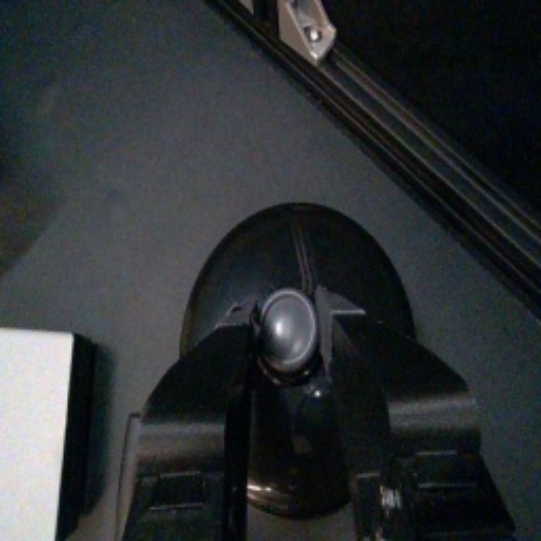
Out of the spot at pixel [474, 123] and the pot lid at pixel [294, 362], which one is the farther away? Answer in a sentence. It would be the spot at pixel [474, 123].
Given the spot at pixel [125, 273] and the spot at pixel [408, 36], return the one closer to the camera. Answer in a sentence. It looks like the spot at pixel [408, 36] is nearer.
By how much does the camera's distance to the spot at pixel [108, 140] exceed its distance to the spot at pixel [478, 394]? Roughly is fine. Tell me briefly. About 0.06 m further away.
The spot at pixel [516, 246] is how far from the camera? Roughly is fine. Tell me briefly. Somewhere near 0.16 m.
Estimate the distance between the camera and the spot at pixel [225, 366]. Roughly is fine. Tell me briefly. Somewhere near 0.09 m.
